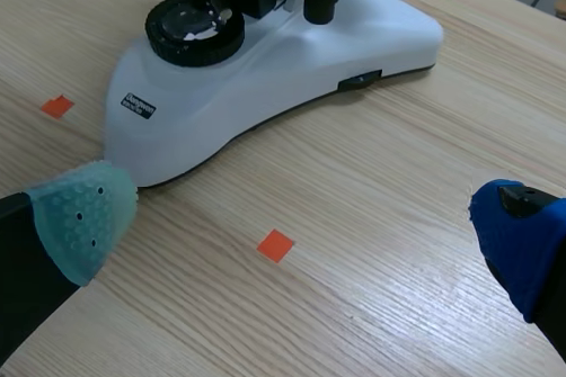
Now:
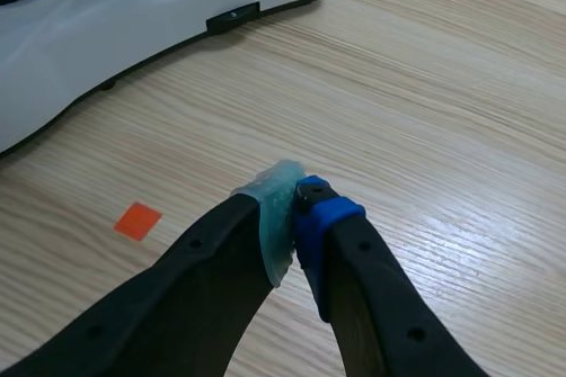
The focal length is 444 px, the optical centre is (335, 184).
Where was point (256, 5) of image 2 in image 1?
[379, 72]
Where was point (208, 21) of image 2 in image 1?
[339, 83]
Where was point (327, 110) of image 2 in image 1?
[432, 169]
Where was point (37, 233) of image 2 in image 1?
[198, 245]
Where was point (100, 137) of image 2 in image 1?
[247, 171]
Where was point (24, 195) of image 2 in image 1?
[187, 212]
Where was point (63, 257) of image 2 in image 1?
[217, 267]
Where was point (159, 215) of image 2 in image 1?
[292, 243]
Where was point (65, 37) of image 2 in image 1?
[241, 93]
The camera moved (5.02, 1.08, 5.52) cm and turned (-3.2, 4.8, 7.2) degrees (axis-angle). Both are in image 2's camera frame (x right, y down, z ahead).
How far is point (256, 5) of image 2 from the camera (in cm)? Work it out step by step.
Same point in image 1: (379, 72)
Lens distortion: small
Corrected for the turn = (379, 72) rotated by (3.2, -4.8, -7.2) degrees = (326, 43)
Parallax in x = 326 - 256 = 70 px
Pixels from centre = 326 - 335 = -9 px
Depth = (focal length * move right - pixels from centre * move ahead) / parallax = (444 * 5.02 - (-9) * 5.52) / 70 = (2228.88 - (-49.68)) / 70 = 2278.56 / 70 = 32.6 cm
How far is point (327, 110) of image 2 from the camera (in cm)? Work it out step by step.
Same point in image 1: (432, 169)
Lens distortion: small
Corrected for the turn = (432, 169) rotated by (3.2, -4.8, -7.2) degrees = (390, 135)
Parallax in x = 390 - 327 = 63 px
Pixels from centre = 390 - 335 = 55 px
Depth = (focal length * move right - pixels from centre * move ahead) / parallax = (444 * 5.02 - 55 * 5.52) / 63 = (2228.88 - 303.6) / 63 = 1925.28 / 63 = 30.6 cm
